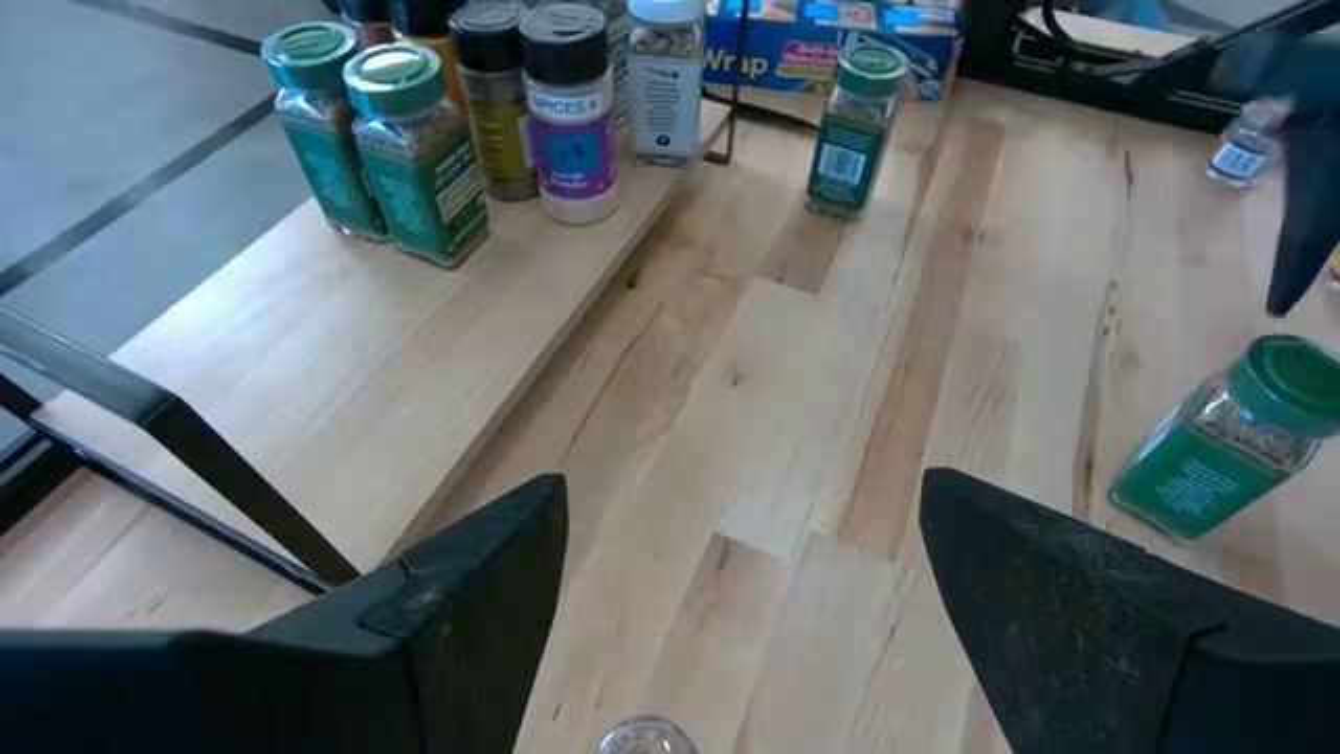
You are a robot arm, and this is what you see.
The width across the green lid at pixel column 392, row 72 works out to 42 millimetres.
The distance from the camera to the black lid at pixel column 566, row 40 is 325 millimetres.
The distance between the camera and the green lid at pixel column 392, row 72 comes out to 312 millimetres.
